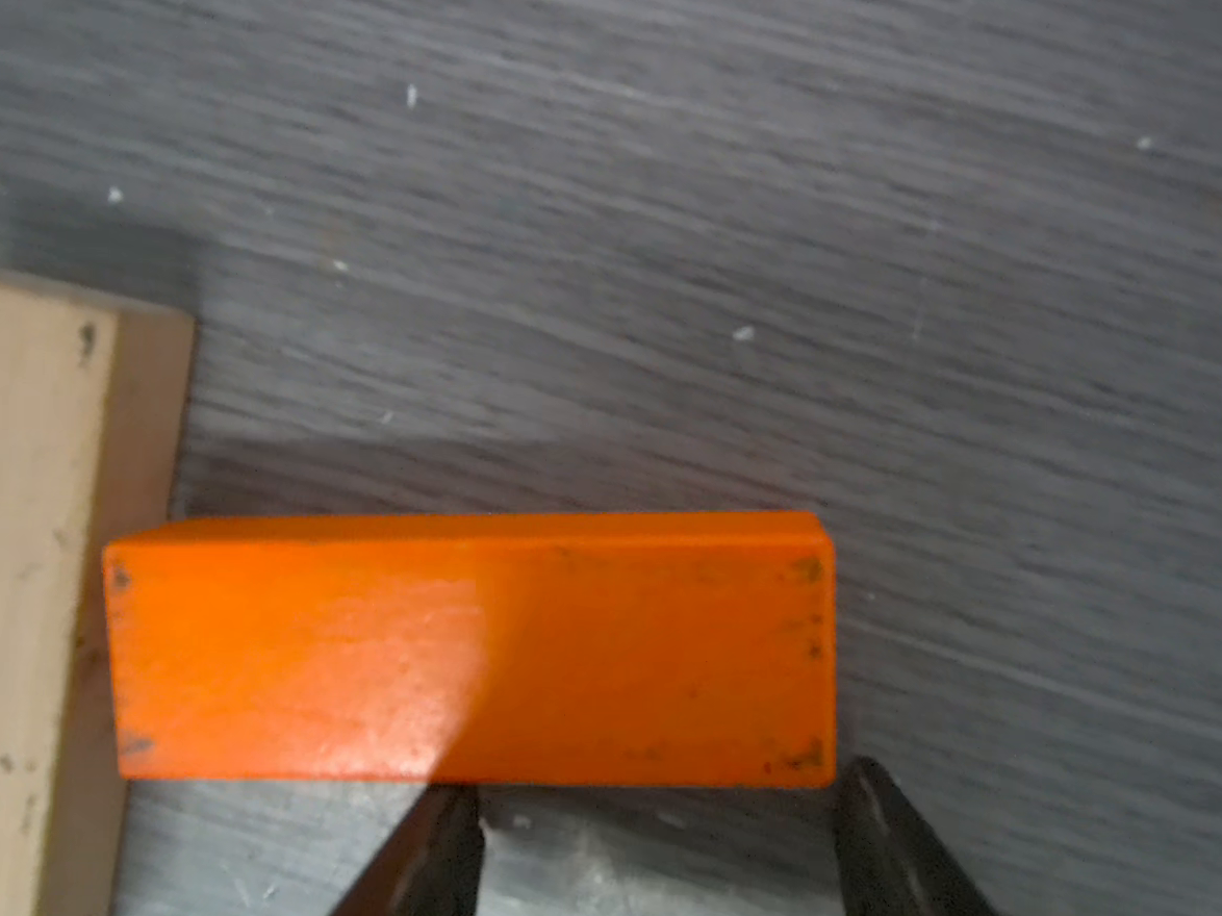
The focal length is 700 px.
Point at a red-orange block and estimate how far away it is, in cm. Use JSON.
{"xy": [580, 650], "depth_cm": 8.0}
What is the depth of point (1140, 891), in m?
0.095
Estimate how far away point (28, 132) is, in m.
0.098
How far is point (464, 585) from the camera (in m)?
0.080
